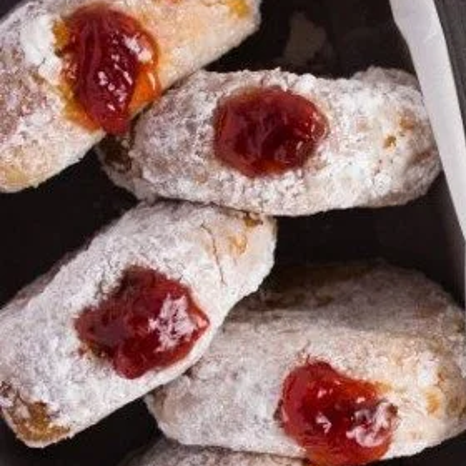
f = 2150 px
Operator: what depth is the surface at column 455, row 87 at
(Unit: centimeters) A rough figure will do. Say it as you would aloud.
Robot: Forty-three centimetres
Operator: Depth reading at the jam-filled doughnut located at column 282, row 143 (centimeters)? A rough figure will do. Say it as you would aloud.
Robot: Forty-two centimetres
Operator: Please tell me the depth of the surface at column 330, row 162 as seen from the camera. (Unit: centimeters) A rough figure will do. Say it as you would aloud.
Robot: Forty-two centimetres
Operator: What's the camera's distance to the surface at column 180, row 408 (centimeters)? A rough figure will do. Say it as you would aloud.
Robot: Forty-three centimetres
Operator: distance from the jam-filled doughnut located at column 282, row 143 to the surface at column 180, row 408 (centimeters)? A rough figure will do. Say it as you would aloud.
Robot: Six centimetres
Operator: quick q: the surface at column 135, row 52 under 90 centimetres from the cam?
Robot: Yes
